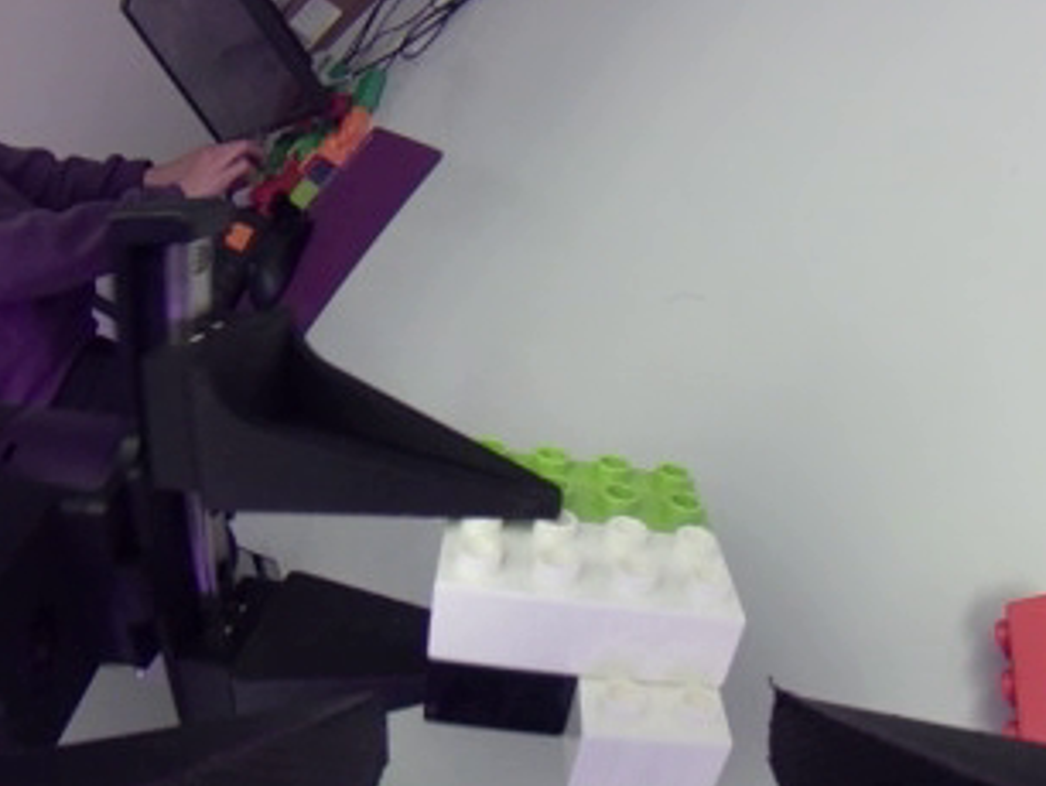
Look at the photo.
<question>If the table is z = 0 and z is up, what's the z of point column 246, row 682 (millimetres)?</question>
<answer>173 millimeters</answer>
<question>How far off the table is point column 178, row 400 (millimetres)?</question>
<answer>223 millimeters</answer>
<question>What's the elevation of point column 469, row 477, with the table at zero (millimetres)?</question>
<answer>173 millimeters</answer>
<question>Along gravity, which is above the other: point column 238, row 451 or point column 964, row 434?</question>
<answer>point column 238, row 451</answer>
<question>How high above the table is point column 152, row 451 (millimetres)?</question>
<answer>221 millimeters</answer>
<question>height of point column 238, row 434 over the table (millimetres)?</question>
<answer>211 millimeters</answer>
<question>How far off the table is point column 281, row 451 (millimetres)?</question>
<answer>202 millimeters</answer>
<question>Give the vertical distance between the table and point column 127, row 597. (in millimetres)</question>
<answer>212 millimeters</answer>
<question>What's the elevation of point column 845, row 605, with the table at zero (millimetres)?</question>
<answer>0 millimeters</answer>
